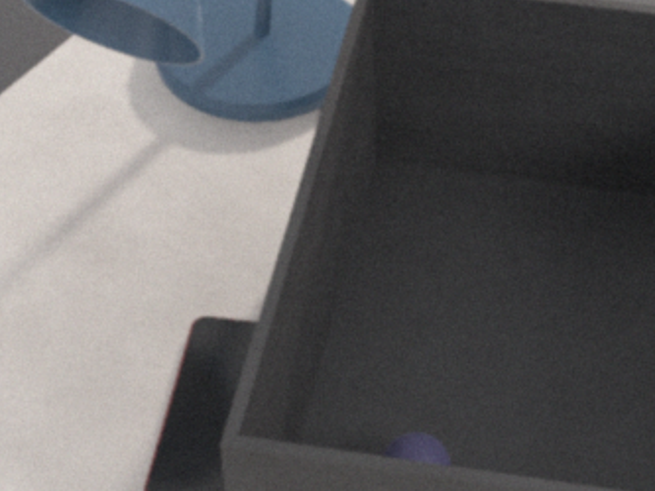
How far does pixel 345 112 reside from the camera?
1430mm

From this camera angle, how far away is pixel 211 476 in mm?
1399

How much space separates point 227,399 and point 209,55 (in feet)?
1.04

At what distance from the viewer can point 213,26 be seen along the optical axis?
167.2cm

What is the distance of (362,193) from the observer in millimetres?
1553

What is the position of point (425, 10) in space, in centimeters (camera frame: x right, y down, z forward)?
(6.5, -15.5, 148.0)

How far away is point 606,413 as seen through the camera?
4.694ft

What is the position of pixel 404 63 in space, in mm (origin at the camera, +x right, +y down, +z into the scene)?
(52, -123, 1519)

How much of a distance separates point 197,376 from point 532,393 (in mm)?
215

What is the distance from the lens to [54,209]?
1572 millimetres

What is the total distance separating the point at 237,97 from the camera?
161.9cm

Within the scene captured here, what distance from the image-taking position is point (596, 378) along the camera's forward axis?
4.760 ft

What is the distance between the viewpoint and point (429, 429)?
142.6 centimetres

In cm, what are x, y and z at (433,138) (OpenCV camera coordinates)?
(7.4, -7.5, 156.4)
